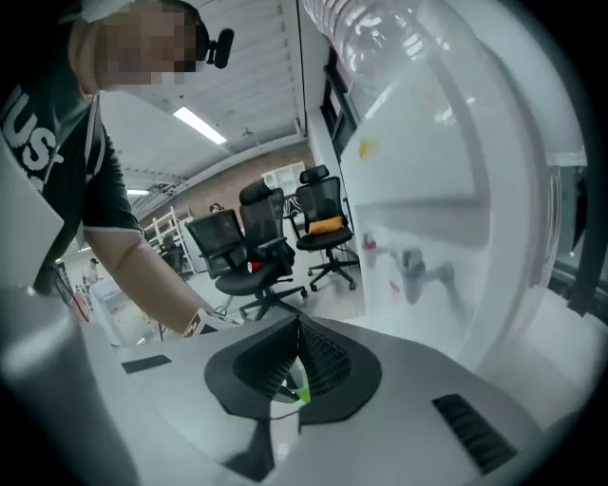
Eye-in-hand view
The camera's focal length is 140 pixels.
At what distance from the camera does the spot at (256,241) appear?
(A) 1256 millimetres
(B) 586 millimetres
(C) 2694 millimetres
A
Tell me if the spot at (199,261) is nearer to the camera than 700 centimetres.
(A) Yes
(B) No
A
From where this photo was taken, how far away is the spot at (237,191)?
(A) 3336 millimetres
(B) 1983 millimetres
A
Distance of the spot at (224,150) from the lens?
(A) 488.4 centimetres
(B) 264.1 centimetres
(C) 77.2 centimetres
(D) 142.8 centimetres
B
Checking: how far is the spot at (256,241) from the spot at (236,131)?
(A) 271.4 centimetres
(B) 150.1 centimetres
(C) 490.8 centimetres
A
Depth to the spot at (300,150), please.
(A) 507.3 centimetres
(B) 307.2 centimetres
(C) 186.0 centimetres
B
